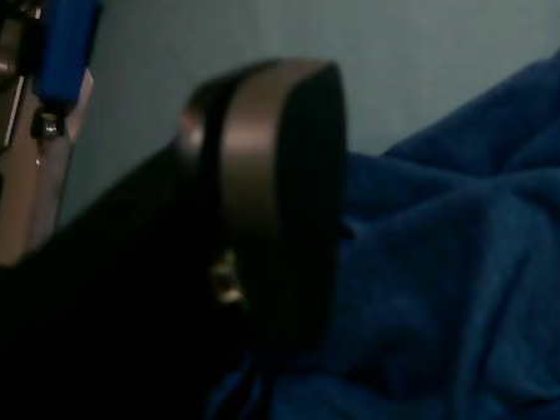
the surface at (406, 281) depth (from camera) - 0.198 metres
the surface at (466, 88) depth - 0.234 metres
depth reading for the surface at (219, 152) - 0.086 metres
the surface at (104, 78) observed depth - 0.688 metres
